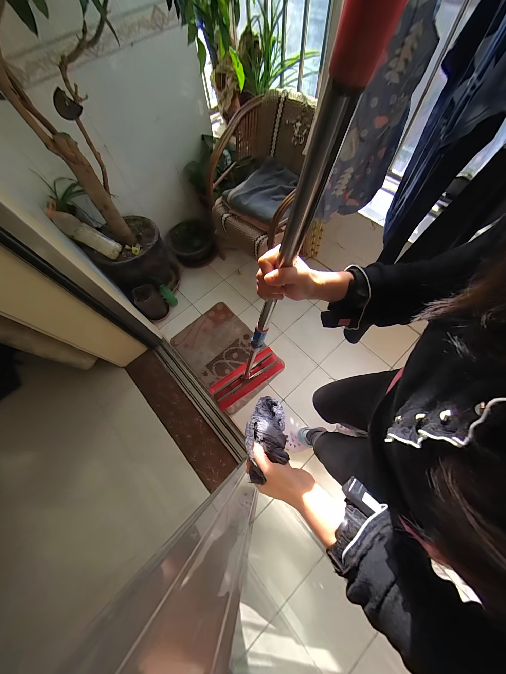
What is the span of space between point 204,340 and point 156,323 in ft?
1.029

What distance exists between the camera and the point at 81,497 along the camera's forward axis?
3.150 ft

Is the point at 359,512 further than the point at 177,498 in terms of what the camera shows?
No

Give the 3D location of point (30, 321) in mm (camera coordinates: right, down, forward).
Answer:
(-771, -54, 769)

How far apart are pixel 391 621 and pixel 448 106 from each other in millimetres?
911

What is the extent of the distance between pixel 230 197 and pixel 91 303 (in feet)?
2.809

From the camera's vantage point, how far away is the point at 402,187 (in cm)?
69.7

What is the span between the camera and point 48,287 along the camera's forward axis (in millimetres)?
751

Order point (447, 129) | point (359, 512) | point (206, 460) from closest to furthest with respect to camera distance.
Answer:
point (359, 512), point (447, 129), point (206, 460)

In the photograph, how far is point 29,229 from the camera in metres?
0.616

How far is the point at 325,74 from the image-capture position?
43.8 centimetres

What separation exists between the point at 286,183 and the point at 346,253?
0.477 meters

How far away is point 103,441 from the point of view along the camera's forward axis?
3.554ft

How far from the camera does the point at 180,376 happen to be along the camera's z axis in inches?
47.06

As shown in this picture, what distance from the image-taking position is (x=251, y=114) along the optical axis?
3.428 ft

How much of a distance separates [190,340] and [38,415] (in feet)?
2.554

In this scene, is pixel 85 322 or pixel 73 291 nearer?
pixel 73 291

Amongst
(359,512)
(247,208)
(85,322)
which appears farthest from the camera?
(247,208)

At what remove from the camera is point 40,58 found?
746mm

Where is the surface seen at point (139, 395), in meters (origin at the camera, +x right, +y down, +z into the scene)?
(-0.616, 0.317, 1.206)

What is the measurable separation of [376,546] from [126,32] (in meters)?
1.809

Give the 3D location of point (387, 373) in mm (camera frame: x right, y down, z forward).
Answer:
(336, 92, 554)

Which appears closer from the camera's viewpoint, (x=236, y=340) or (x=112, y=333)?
(x=112, y=333)
